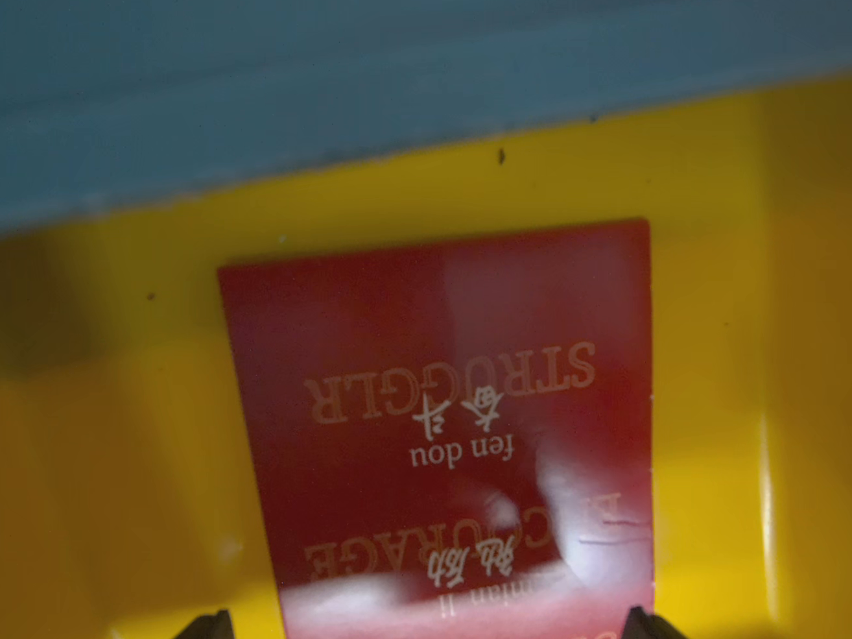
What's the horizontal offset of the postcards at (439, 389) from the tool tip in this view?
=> Right 0.6 centimetres.
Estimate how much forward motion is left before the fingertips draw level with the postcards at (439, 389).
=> Roughly 2.8 centimetres.
